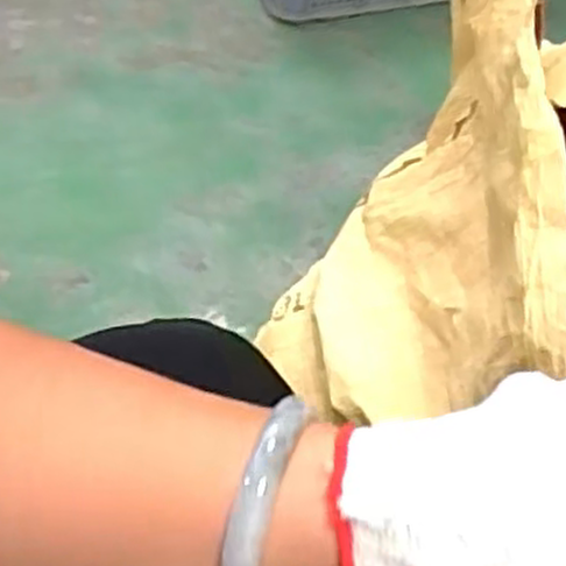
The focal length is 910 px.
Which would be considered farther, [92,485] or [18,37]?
[18,37]

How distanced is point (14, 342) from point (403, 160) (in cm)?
40.4

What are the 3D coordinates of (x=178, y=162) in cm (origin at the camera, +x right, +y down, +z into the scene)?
(-12.6, -14.5, 108.8)

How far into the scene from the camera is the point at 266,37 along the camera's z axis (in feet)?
4.094

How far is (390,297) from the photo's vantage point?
23.26 inches

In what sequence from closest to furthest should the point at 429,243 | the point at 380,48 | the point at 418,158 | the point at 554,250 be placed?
the point at 554,250 → the point at 429,243 → the point at 418,158 → the point at 380,48

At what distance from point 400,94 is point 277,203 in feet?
0.685

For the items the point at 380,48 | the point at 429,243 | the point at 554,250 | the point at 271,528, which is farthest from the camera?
the point at 380,48

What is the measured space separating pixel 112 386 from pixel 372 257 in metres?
0.374

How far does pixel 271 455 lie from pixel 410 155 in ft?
1.382

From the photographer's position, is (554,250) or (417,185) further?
(417,185)

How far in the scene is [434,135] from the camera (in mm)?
622

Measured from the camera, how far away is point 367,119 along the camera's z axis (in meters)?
1.075

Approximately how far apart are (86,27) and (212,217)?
17.14 inches

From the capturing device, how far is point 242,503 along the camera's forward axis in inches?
10.21

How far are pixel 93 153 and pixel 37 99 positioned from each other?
5.03 inches

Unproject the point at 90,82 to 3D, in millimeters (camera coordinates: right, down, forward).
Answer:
(-256, -267, 1195)

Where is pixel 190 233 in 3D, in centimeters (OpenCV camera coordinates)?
(-10.1, -5.4, 98.7)

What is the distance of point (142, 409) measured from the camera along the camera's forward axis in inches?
11.10

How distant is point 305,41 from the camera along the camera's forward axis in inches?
49.21

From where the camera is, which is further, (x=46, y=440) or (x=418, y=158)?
(x=418, y=158)

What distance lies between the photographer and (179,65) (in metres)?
1.216

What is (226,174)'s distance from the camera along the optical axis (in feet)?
3.466
